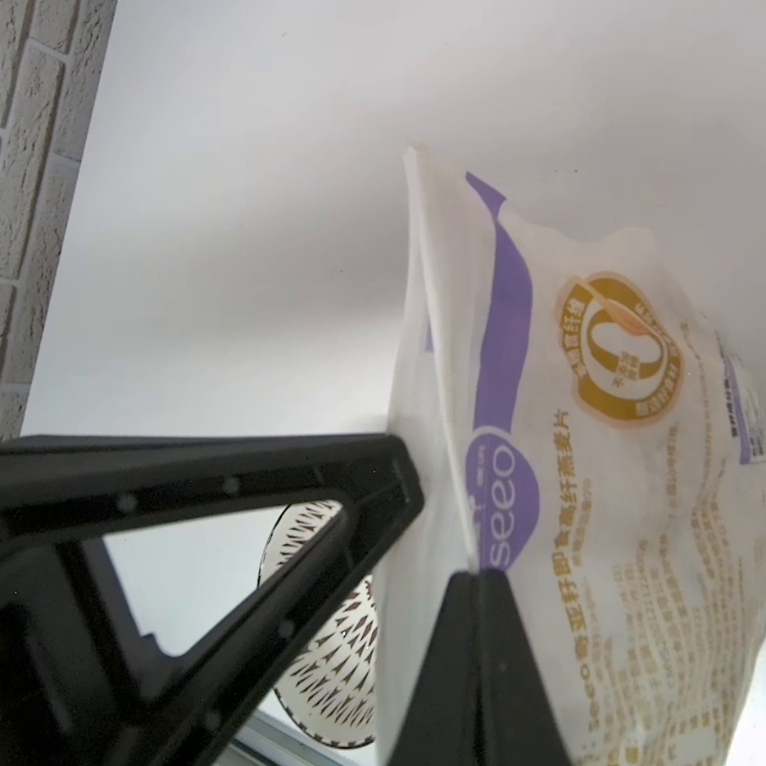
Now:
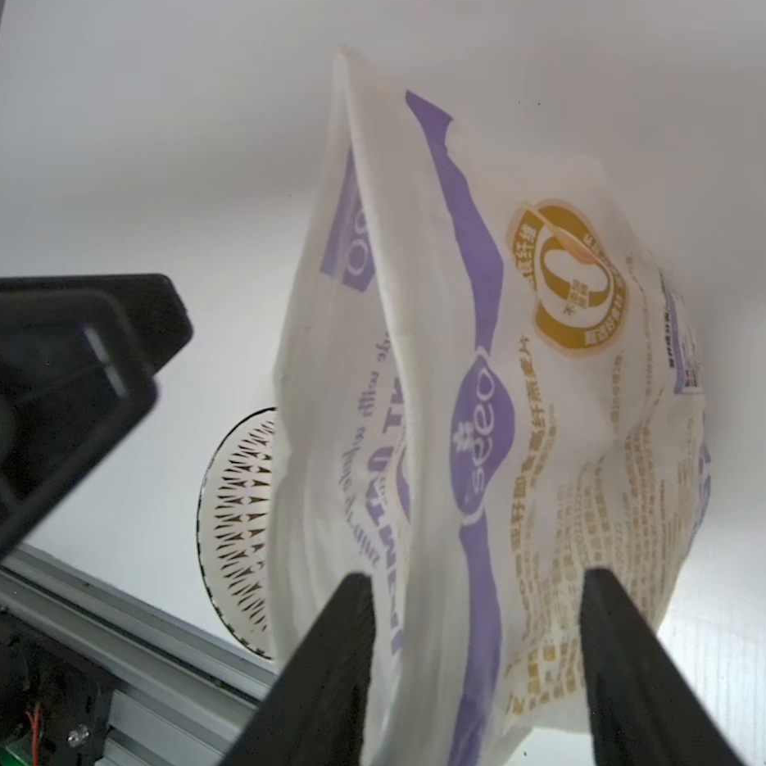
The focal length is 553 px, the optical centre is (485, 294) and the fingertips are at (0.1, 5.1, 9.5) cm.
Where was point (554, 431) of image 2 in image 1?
[588, 505]
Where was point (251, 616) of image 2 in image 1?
[323, 714]
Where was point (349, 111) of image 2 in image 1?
[416, 202]
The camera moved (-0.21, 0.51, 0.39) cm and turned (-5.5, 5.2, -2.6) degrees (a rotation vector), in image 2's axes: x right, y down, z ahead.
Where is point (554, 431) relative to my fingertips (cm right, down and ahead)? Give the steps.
In image 1: (588, 505)
Lens distortion: small, but non-square pixels can throw off triangulation
Depth by eye ≈ 13.4 cm
Right of the camera ≈ 1.7 cm
Down from the camera ≈ 3.1 cm
From the fingertips = (right, down, depth) - fingertips = (1.7, 3.1, 13.4) - (0.1, 5.1, 9.5) = (1.6, -2.0, 3.9) cm
Would closing now pinch that exact spot? no
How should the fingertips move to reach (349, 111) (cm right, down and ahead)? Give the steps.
In image 1: (416, 202)
Lens distortion: small, but non-square pixels can throw off triangulation
Depth by eye ≈ 11.5 cm
Right of the camera ≈ -2.8 cm
Down from the camera ≈ -3.5 cm
From the fingertips = (right, down, depth) - fingertips = (-2.8, -3.5, 11.5) - (0.1, 5.1, 9.5) = (-2.9, -8.6, 2.0) cm
Would closing now pinch that exact spot? no
